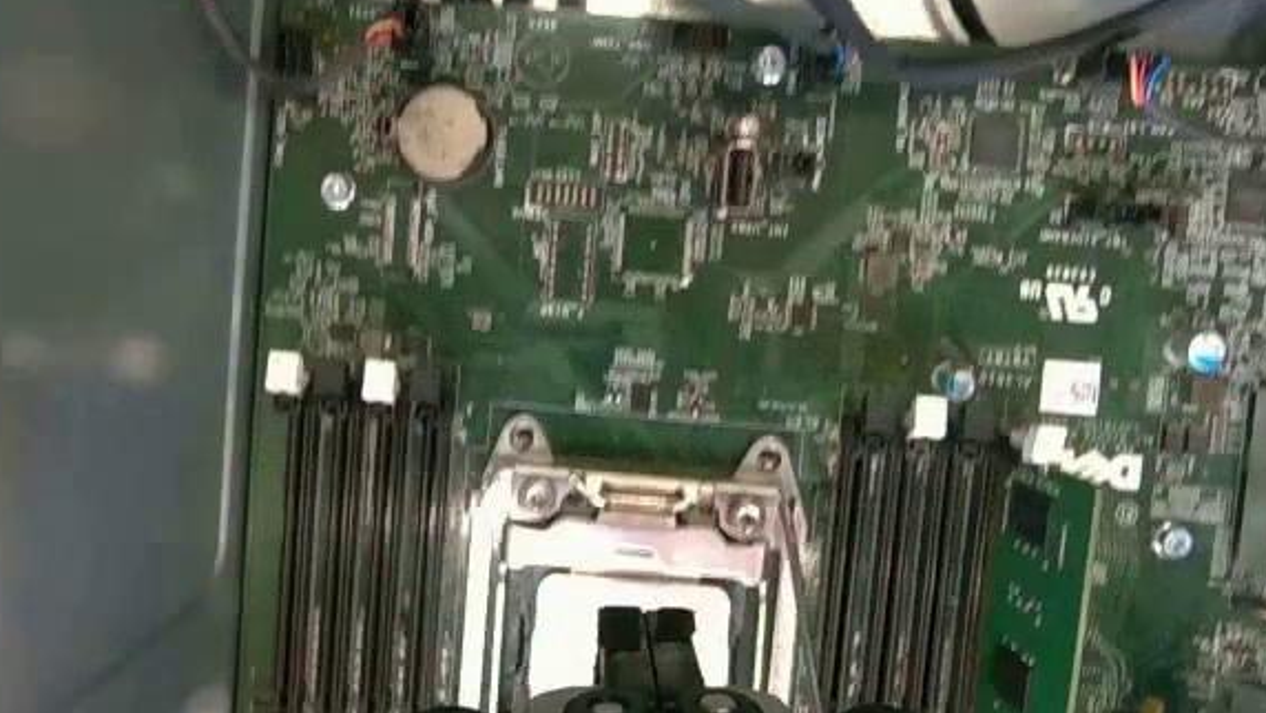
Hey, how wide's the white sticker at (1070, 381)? approximately 13 mm
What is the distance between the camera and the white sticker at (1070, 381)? approximately 196 mm
